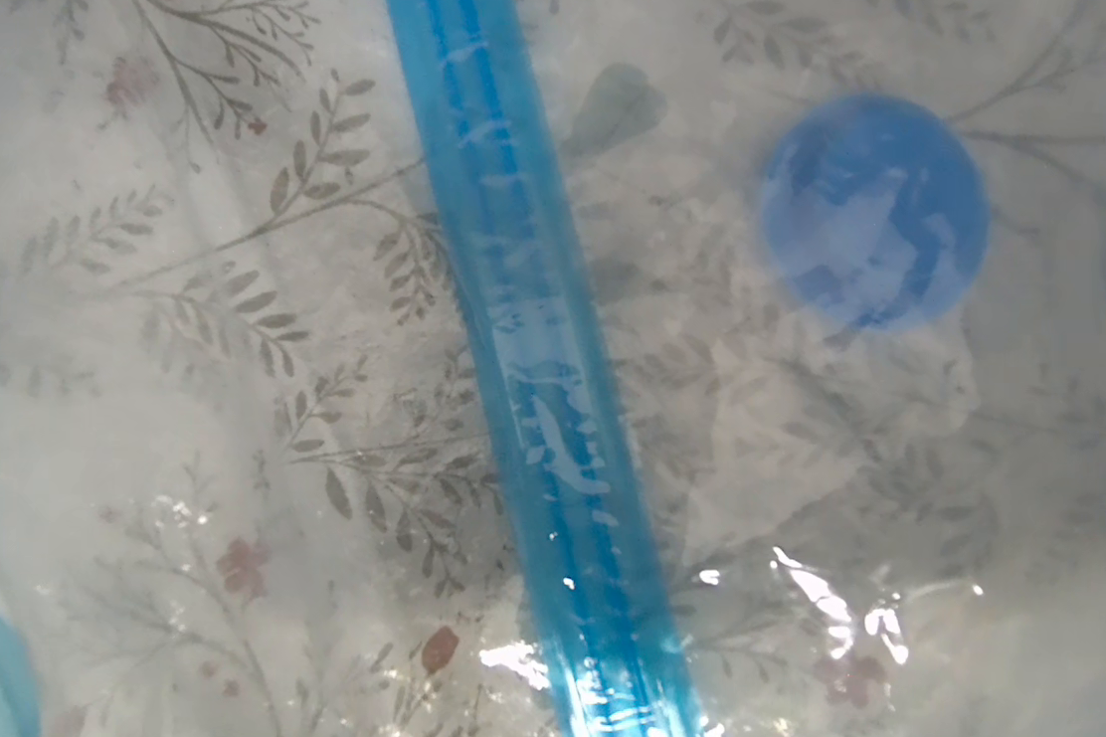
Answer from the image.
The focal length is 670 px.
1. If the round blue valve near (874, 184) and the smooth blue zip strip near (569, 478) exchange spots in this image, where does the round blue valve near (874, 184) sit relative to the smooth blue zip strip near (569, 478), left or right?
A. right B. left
B. left
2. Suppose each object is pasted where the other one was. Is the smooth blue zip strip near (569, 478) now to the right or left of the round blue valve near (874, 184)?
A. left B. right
B. right
